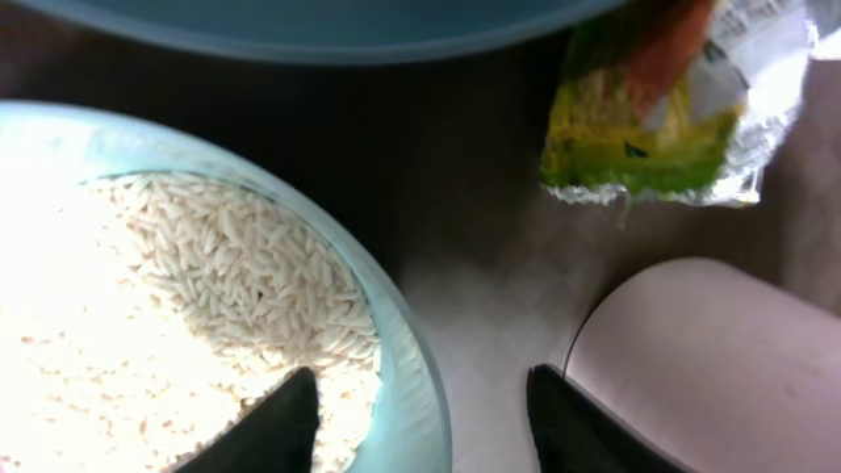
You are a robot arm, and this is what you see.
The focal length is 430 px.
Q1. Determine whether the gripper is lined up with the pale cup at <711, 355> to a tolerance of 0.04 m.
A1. no

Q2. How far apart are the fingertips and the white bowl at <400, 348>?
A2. Something like 1.5 cm.

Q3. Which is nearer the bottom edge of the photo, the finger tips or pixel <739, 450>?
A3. Pixel <739, 450> is nearer the bottom of the photo than the finger tips.

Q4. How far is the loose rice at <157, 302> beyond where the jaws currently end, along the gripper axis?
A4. Looks like 0.9 cm.

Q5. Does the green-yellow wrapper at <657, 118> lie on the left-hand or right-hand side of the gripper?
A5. My answer: right.

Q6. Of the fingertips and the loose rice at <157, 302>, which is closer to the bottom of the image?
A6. The fingertips are closer to the bottom edge than the loose rice at <157, 302>.

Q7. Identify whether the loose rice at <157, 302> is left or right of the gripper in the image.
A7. Left!

